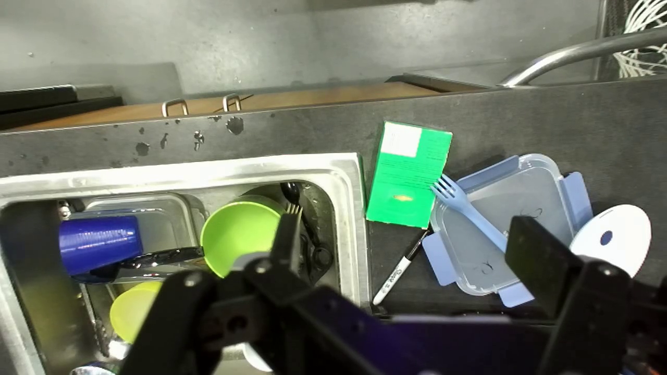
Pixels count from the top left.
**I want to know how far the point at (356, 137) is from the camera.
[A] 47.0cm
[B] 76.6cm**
A

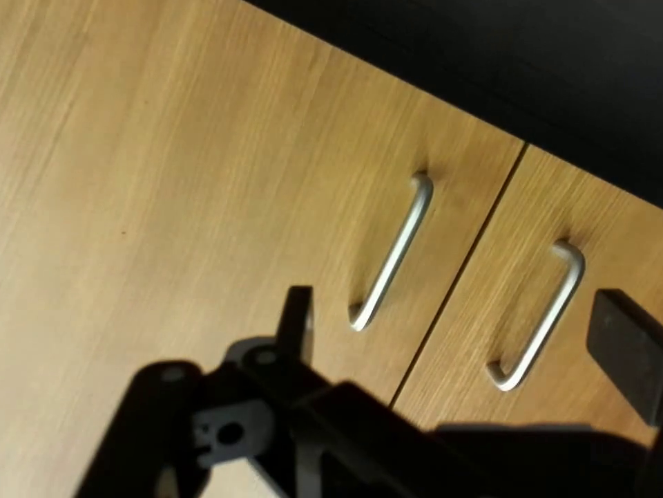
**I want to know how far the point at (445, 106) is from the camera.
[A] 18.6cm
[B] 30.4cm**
B

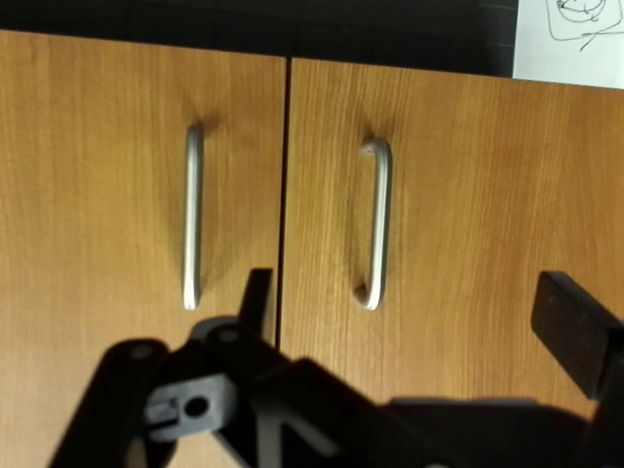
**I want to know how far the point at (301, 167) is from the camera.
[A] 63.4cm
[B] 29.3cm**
B

